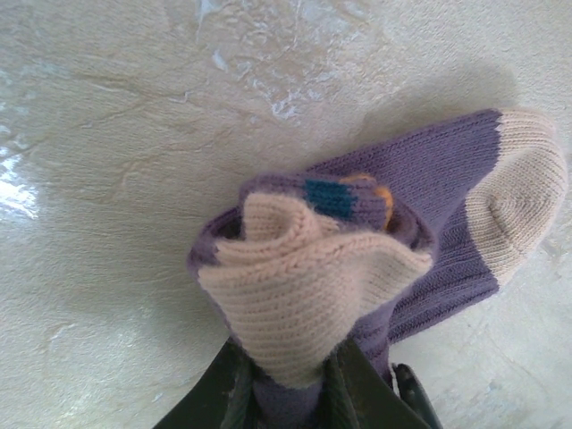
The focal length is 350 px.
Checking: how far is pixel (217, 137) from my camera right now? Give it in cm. 9.3
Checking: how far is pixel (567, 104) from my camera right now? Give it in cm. 14.0
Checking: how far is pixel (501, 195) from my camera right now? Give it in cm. 12.4
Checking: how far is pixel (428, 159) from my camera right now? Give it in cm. 10.9
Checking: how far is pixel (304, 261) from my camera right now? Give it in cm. 6.7
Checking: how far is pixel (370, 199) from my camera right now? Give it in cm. 8.5
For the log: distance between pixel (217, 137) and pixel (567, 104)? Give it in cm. 14.3
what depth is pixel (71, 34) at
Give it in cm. 7.3
